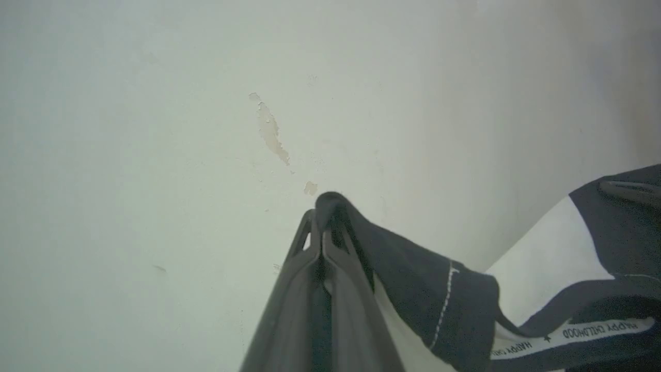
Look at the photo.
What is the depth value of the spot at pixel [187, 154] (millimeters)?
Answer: The camera is 330 mm from the spot at pixel [187, 154].
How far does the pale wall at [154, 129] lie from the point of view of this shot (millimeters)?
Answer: 318 mm, roughly.
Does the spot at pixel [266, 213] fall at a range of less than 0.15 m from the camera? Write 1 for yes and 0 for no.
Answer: 0
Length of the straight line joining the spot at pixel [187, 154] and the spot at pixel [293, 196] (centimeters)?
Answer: It comes to 15.0 cm.
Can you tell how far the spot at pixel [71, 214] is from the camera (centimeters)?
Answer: The spot at pixel [71, 214] sits about 28.4 cm away.
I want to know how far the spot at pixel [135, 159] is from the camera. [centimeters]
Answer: Depth: 31.0 cm.
